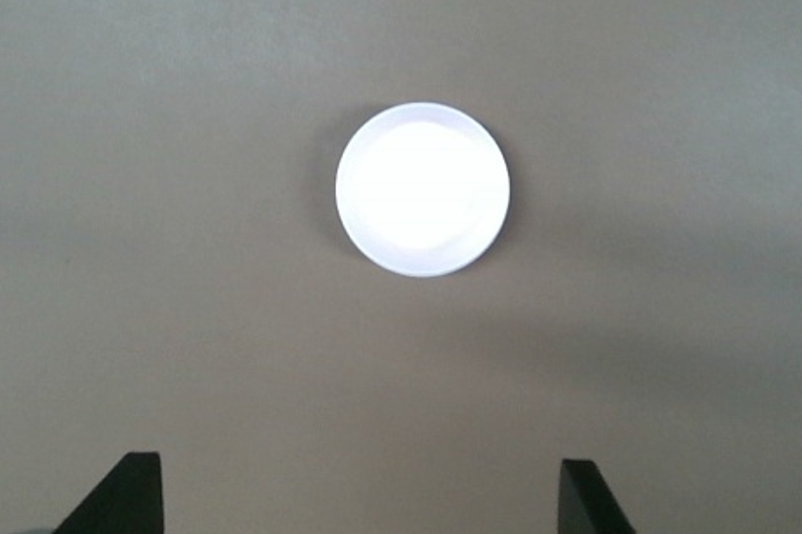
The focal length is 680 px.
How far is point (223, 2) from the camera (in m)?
0.491
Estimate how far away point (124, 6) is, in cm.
49.4
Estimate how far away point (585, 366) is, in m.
0.528
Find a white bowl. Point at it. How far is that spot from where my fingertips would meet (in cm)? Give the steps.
Where the fingertips would meet: pixel (361, 497), depth ≈ 16.4 cm
White bowl: pixel (421, 190), depth ≈ 50.5 cm
Ahead = object depth − fingertip depth = 50.5 − 16.4 = 34.1 cm
Right of the fingertips ≈ 2.4 cm
Down from the fingertips ≈ -10.1 cm
Straight-line distance = √(ahead² + right² + down²) = √(34.1² + 2.4² + (-10.1)²) = 35.6 cm
